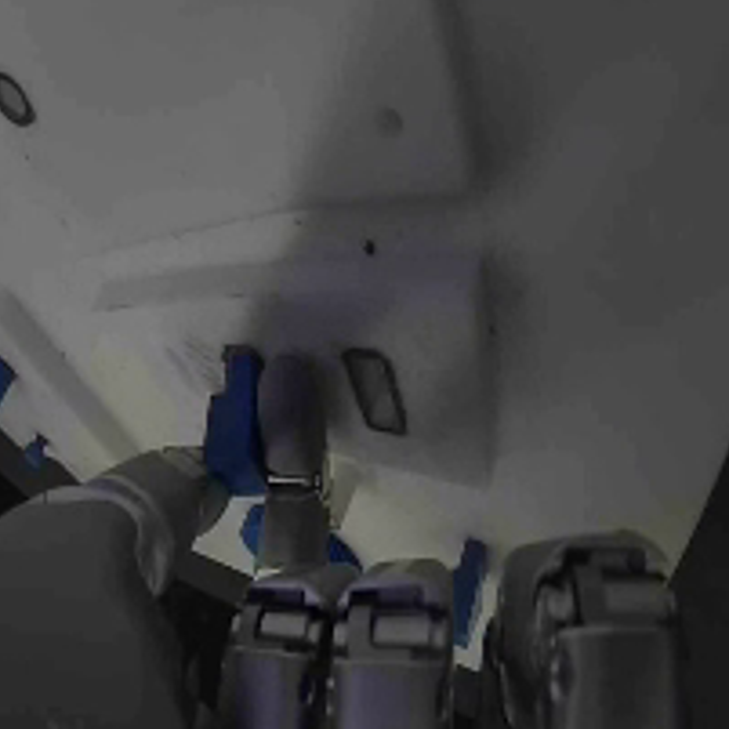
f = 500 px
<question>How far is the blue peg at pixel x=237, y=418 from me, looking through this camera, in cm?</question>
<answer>I'd estimate 11.9 centimetres.</answer>
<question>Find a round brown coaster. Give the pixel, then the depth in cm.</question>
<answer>This image doesn't seem to have a round brown coaster in it.</answer>
